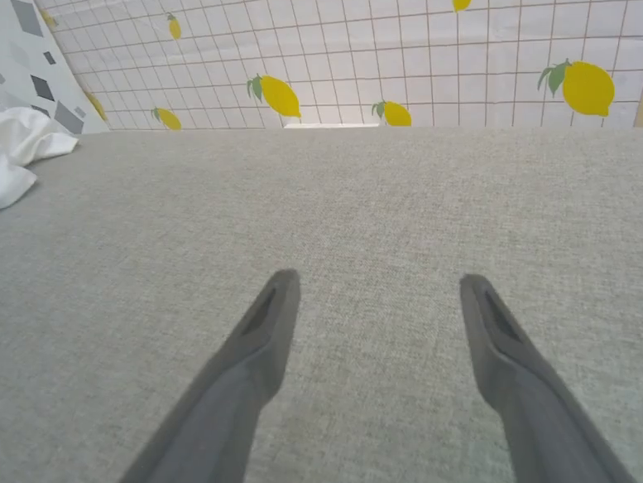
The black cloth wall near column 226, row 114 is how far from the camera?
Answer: I can't see the black cloth wall here.
Which is closer to the camera if you compare the spot at pixel column 74, row 234 and the tiled lemon-pattern wall near column 365, row 31?
Answer: That would be the spot at pixel column 74, row 234.
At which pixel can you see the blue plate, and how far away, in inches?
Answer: This photo doesn't show any blue plate.
